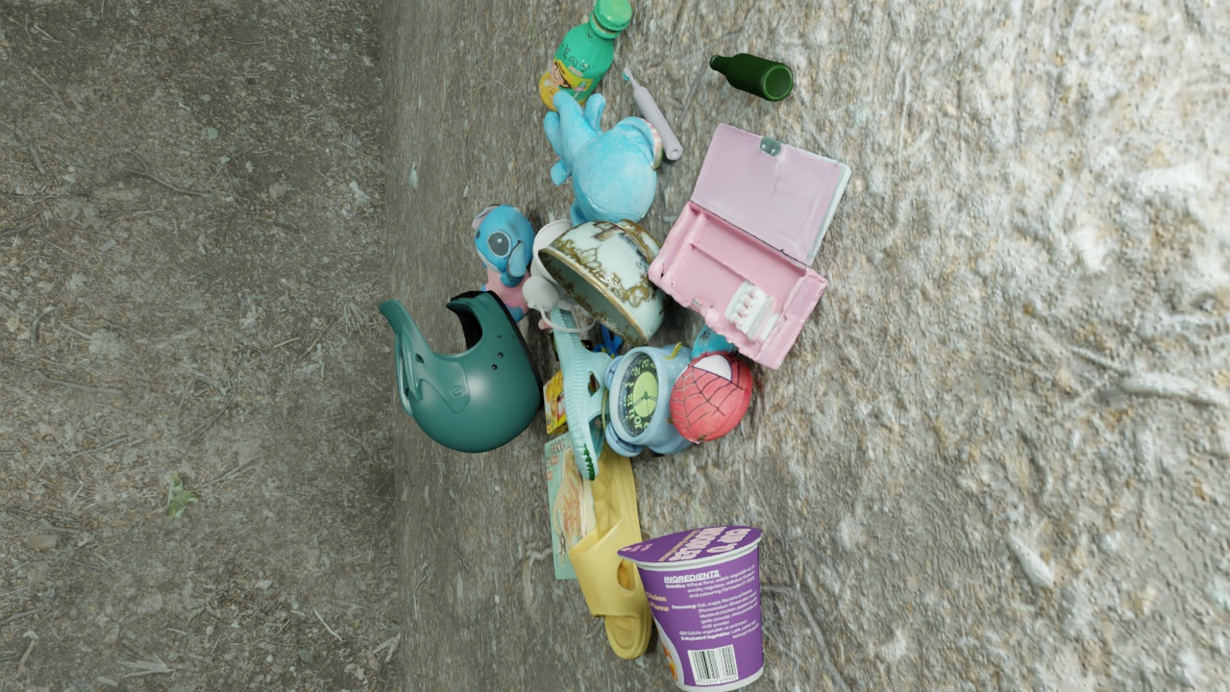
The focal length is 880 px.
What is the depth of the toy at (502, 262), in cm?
143.5
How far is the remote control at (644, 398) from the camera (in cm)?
101.9
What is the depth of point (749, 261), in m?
0.778
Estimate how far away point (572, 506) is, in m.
1.174
